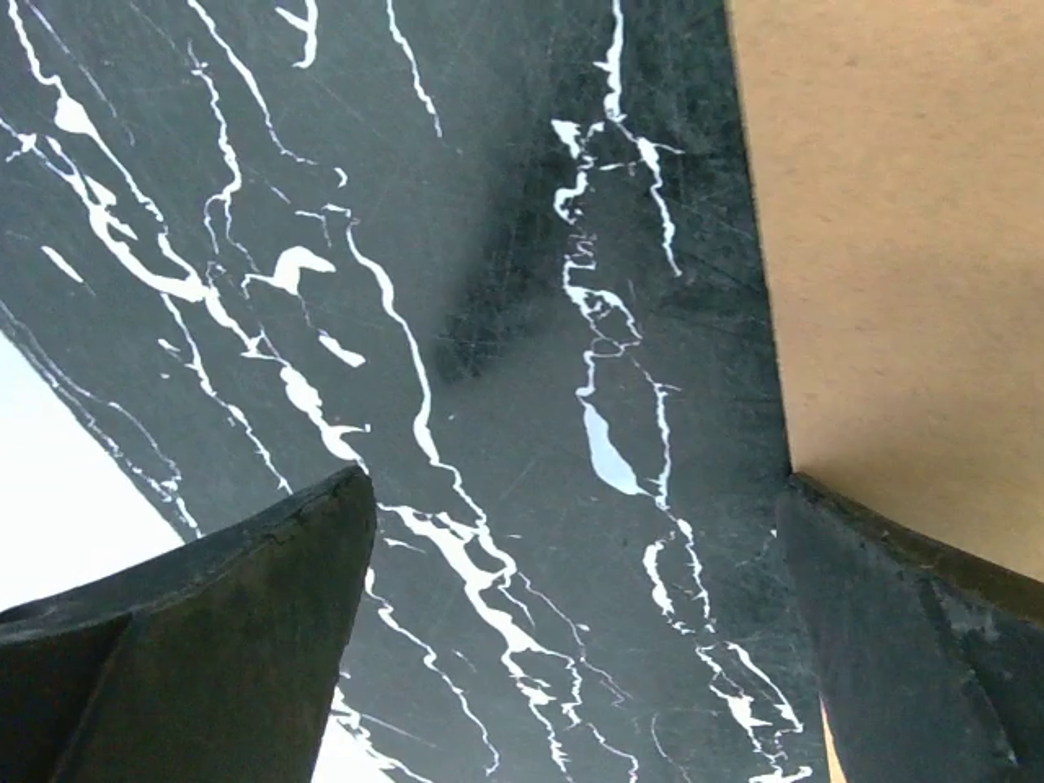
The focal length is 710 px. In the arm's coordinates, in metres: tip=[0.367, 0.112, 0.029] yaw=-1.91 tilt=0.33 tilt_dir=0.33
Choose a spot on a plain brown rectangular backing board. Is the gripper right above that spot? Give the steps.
Plain brown rectangular backing board: at (1020, 155)
Spot straight below the gripper: (587, 449)
Gap right in the image ~ 0.066 m
Gap up in the image ~ 0.070 m
Image right, in the arm's axes = (cos(yaw), sin(yaw)) = (cos(-1.91), sin(-1.91)) = (-0.333, -0.943)
Image up, in the arm's axes = (-sin(yaw), cos(yaw)) = (0.943, -0.333)
Move = gap right * image right + gap up * image up = 0.066 * (-0.333, -0.943) + 0.070 * (0.943, -0.333) = (0.044, -0.086) m
New position = tip + move = (0.367, 0.112) + (0.044, -0.086) = (0.411, 0.026) m
Distance to move = sqrt(0.044**2 + (-0.086)**2) = 0.097 m
Lined up (within 0.02 m)? 0.097 >= 0.02, so no
